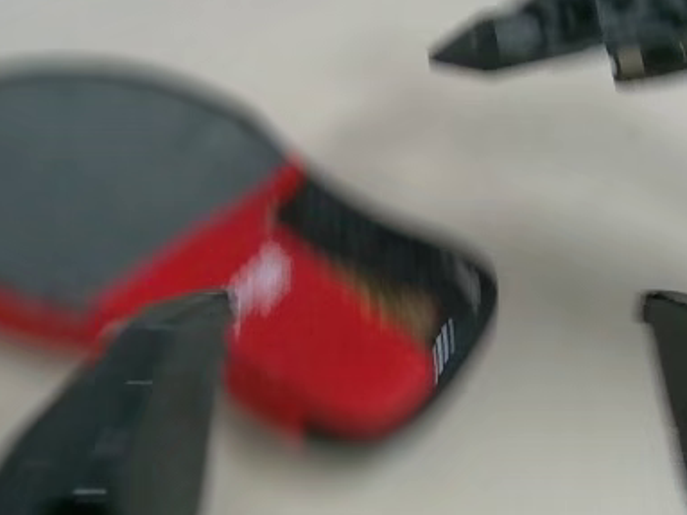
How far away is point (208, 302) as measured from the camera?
0.099 meters

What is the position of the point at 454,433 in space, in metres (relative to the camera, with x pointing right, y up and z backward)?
(0.040, -0.063, -0.251)

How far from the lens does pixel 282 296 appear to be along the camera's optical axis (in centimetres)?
28.6

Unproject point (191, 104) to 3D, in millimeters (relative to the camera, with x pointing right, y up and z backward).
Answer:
(-82, 83, -386)

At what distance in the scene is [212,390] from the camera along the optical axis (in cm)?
9.6

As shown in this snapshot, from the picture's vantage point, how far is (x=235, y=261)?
0.299 metres

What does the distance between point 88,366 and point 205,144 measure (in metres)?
0.298

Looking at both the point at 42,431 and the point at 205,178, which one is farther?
the point at 205,178

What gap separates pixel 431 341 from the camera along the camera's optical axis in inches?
10.89

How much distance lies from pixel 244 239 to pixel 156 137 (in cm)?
8.9

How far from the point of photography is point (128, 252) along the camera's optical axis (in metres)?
0.295

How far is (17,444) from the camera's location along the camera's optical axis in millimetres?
67

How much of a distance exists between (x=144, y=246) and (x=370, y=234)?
98 millimetres

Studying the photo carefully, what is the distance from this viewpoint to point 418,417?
0.825 feet

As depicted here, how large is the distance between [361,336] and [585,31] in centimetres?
14.9

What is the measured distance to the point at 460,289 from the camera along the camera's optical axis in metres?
0.299

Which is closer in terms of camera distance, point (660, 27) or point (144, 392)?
point (144, 392)

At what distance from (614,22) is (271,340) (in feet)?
0.594

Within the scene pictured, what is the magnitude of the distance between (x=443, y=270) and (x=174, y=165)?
5.51 inches

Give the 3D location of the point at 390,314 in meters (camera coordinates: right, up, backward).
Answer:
(0.019, -0.023, -0.286)

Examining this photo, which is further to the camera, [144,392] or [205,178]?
[205,178]
